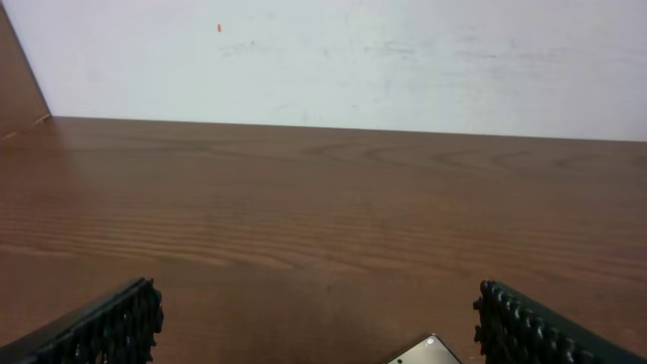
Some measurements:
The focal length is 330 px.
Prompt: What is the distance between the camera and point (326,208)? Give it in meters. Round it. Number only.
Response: 0.40

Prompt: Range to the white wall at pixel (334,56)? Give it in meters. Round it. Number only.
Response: 0.55

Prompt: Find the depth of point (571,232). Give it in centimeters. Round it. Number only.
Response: 38

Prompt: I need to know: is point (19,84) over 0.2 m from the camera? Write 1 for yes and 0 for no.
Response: 1

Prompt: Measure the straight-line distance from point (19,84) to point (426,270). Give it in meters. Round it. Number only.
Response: 0.72

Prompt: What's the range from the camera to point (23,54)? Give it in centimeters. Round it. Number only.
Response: 56

